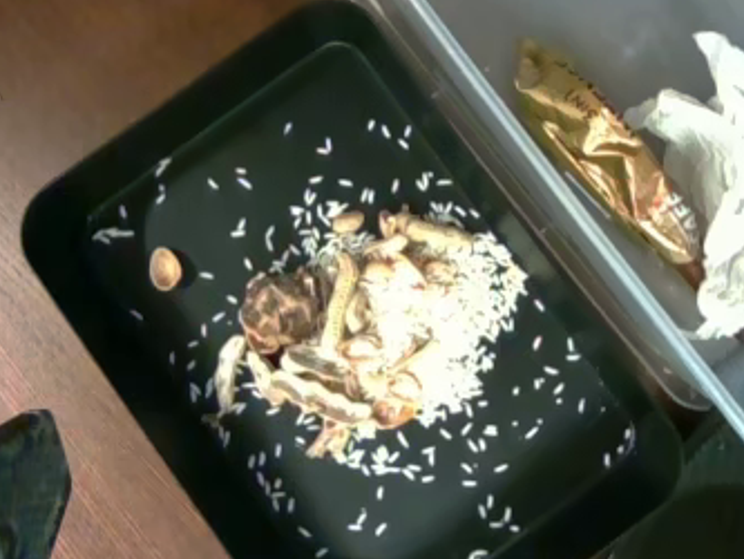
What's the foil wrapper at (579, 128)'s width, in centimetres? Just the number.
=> 3.2
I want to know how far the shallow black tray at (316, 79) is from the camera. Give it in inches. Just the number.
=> 14.3
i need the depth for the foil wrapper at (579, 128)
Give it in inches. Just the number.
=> 13.2
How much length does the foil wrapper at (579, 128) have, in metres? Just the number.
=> 0.115
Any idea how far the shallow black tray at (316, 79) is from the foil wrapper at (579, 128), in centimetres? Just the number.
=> 13.1
